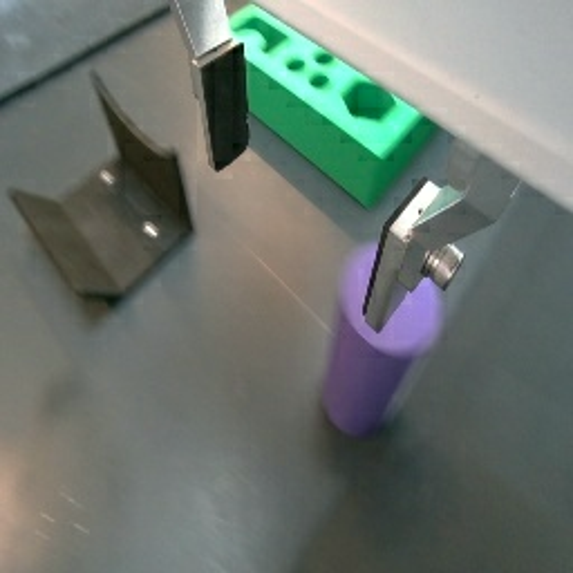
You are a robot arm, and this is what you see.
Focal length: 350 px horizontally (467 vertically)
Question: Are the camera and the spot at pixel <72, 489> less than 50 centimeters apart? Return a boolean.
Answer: true

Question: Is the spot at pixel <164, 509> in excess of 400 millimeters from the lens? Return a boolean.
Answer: false

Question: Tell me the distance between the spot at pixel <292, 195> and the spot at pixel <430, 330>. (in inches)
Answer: 8 inches

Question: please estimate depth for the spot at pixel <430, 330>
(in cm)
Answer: 17 centimeters

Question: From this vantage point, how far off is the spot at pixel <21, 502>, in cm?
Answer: 23 centimeters

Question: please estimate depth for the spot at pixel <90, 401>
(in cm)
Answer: 26 centimeters

